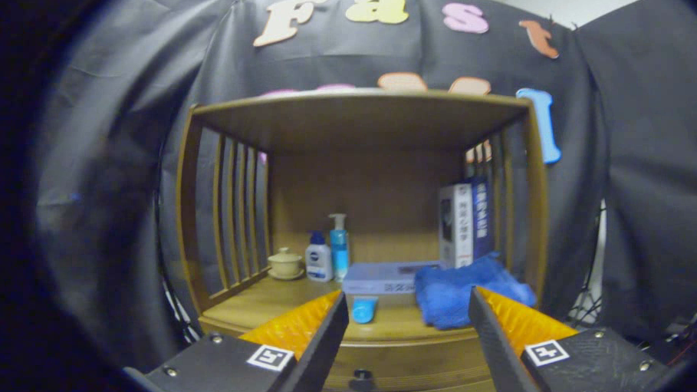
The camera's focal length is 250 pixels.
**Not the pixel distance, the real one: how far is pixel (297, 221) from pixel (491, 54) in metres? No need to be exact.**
0.94 meters

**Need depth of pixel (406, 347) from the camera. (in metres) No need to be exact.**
0.28 meters

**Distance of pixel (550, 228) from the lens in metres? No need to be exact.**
0.64 meters

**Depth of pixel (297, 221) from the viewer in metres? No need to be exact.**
0.69 meters

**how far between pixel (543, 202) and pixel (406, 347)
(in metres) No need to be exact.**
0.31 meters

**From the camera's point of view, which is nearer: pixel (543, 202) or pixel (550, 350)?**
Pixel (550, 350)

